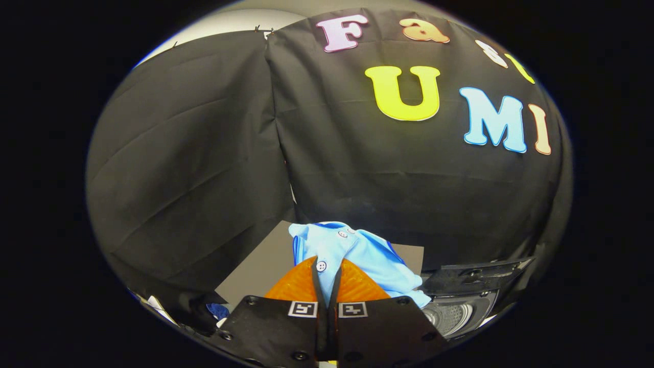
Is the distance from the camera to the point at (375, 167) smaller than the distance from the camera to the grey board at (265, 266)? Return a boolean.
false
From where this photo was taken, how far away is the black cloth wall at (194, 153)? Reply in plain English.
The camera is 52 cm from the black cloth wall at (194, 153).
I want to know how far the point at (220, 119) is from the camera. Reply in plain English.
Depth: 55 cm.
camera to the point at (199, 171) distance pls
Reply in plain English.
That's 56 cm.
Which of the point at (365, 116) or the point at (299, 219) is the shorter distance from the camera? Reply in plain English.
It looks like the point at (365, 116) is nearer.
Please report the distance between the lens and the point at (241, 249). Reply in plain English.
It's roughly 80 cm from the lens.
Please give distance of the grey board at (265, 266) from the point at (220, 119). Reply in plain English.
Roughly 70 cm.
